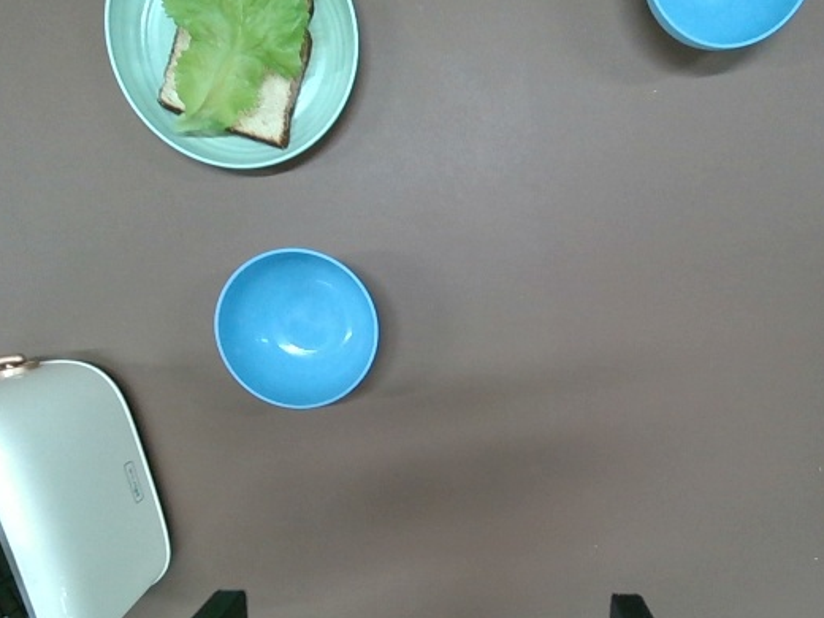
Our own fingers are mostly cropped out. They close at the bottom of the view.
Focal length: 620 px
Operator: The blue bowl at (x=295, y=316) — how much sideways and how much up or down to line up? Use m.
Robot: Left by 0.148m, up by 0.080m.
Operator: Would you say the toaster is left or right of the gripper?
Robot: Left.
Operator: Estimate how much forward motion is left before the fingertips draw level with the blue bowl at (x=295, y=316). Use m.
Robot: 0.395m.
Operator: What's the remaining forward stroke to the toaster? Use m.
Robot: 0.270m.
